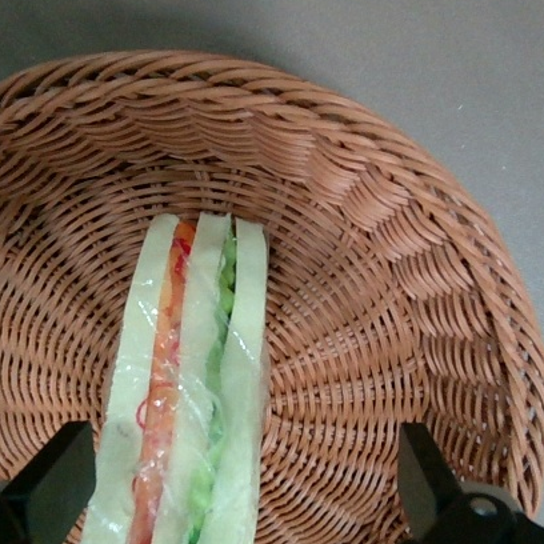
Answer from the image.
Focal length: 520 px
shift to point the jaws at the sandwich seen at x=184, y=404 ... Left by 2.1 cm, up by 0.7 cm
